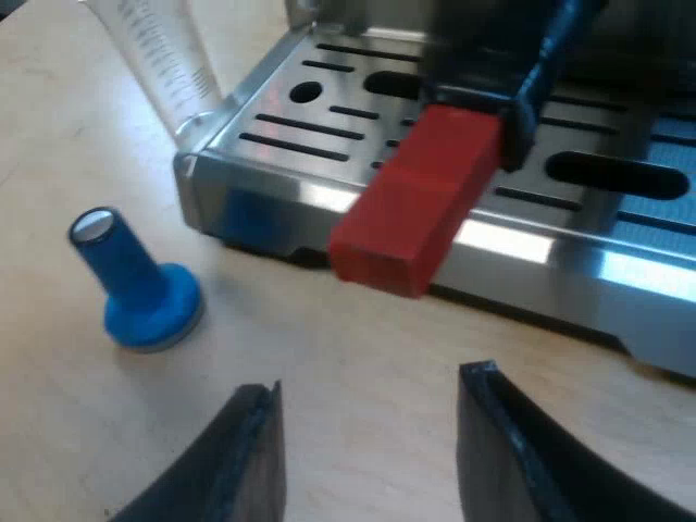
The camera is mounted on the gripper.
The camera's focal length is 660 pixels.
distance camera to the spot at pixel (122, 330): 33.4 centimetres
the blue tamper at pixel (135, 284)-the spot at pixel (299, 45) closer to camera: The blue tamper at pixel (135, 284)
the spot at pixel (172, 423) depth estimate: 31.0 centimetres
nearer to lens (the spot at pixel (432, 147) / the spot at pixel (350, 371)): The spot at pixel (432, 147)
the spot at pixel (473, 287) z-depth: 28.6 centimetres
